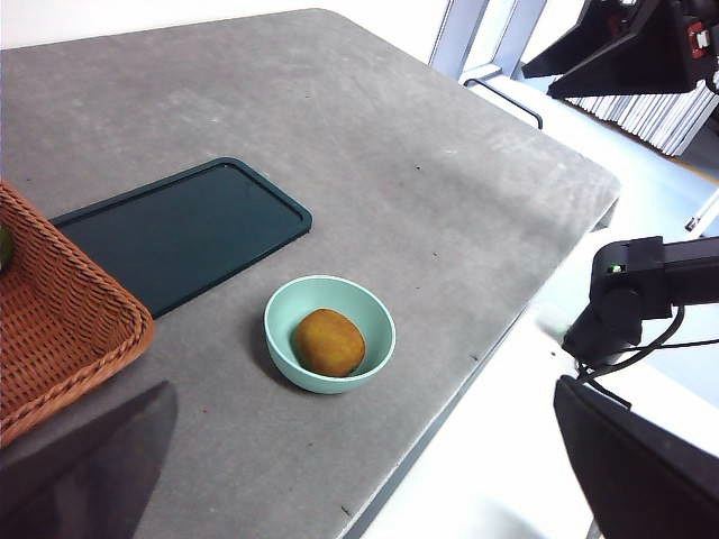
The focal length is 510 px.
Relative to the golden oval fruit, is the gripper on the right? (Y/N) Y.
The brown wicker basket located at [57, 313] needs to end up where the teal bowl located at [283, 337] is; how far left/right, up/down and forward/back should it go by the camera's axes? Right by 188 millimetres, down by 26 millimetres, forward by 43 millimetres.
